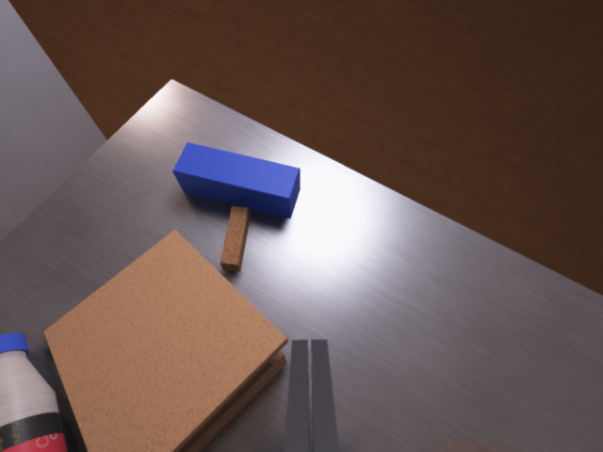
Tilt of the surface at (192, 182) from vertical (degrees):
0
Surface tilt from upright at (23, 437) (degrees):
52
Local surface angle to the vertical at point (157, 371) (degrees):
67
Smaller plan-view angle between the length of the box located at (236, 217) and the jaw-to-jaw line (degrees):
84
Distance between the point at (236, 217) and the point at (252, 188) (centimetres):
3
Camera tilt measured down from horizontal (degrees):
64
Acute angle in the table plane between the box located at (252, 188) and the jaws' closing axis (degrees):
16
